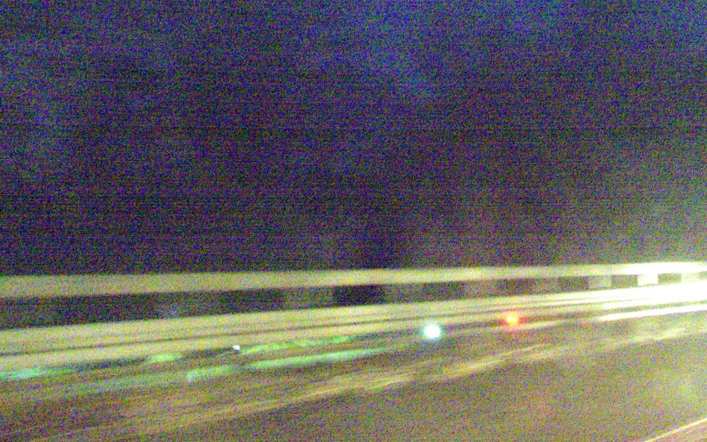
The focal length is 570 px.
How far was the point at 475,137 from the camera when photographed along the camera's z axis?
17108mm

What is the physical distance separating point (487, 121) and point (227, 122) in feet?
30.0

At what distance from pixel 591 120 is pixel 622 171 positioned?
1.92 m

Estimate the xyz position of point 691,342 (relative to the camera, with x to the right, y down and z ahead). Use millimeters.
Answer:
(5004, 1723, 7812)

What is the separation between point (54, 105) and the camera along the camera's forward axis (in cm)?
977

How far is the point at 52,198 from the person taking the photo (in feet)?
49.2

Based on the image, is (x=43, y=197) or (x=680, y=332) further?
(x=43, y=197)

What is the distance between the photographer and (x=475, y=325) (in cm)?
744

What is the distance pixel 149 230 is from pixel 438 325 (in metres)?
14.9

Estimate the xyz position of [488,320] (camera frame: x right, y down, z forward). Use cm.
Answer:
(189, 133, 768)

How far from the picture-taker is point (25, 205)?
16.7m

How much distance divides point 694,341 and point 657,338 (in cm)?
52

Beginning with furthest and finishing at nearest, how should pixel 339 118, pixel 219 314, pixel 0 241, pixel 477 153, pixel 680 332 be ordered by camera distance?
pixel 0 241, pixel 477 153, pixel 339 118, pixel 680 332, pixel 219 314

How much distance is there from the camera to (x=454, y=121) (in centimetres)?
1448

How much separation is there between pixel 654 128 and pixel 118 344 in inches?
1263

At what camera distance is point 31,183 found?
1640cm

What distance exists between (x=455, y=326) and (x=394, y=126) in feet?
37.5

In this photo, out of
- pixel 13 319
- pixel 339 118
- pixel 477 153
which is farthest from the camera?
pixel 477 153

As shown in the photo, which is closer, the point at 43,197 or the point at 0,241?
the point at 43,197

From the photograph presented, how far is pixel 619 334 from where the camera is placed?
793 centimetres

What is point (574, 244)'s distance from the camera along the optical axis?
53.4 m

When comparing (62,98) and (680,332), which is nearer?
(680,332)

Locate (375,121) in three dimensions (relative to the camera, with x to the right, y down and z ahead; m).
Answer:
(0.82, -3.36, 20.00)
